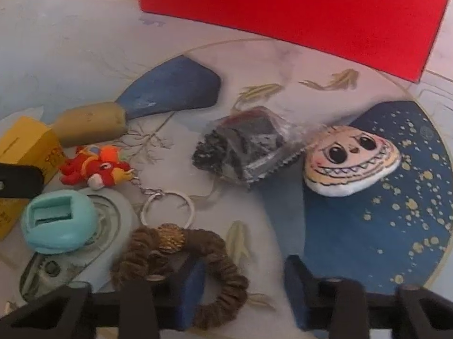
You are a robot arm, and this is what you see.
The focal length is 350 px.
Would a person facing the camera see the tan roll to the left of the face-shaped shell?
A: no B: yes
A
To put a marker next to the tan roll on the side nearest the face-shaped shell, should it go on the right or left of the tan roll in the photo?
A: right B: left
A
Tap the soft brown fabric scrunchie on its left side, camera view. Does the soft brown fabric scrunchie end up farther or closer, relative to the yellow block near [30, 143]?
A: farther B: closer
A
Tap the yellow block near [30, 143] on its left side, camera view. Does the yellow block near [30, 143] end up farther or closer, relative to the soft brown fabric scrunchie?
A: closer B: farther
A
